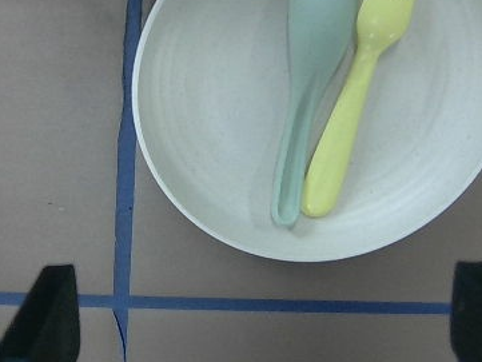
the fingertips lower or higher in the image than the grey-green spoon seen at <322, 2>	lower
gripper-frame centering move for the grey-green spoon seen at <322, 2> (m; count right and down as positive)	0.04, -0.07
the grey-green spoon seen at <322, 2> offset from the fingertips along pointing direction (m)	0.17
